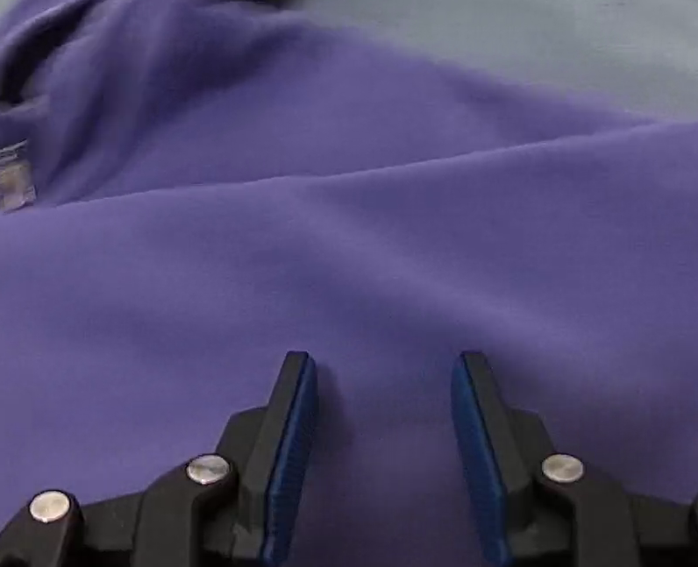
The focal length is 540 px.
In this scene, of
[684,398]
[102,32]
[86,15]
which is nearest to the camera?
[684,398]

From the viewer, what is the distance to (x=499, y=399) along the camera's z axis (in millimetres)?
95

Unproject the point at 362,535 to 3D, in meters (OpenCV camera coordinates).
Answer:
(0.002, 0.050, 0.099)

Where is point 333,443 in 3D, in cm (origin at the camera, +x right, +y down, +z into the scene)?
(-0.3, 3.3, 10.8)

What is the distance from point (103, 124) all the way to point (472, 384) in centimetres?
16.8

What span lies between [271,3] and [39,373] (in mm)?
175

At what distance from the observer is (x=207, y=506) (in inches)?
2.91

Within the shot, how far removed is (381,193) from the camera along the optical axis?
0.13m

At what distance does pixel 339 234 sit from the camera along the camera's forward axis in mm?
127

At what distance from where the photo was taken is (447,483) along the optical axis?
101 millimetres

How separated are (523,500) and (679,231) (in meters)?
0.09

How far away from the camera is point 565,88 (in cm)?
15.6

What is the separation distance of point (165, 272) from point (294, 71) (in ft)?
0.29

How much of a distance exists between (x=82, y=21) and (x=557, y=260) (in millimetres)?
253

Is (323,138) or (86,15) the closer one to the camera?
(323,138)

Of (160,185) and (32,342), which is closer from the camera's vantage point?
(32,342)

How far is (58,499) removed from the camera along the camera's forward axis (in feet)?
0.23

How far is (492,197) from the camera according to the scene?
131 millimetres

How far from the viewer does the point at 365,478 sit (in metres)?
0.10

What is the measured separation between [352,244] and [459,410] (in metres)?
0.05

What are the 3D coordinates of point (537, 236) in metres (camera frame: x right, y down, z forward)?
(0.046, -0.011, 0.126)

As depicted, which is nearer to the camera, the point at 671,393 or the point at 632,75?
the point at 671,393

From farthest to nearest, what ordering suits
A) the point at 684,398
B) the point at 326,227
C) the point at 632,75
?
1. the point at 632,75
2. the point at 326,227
3. the point at 684,398
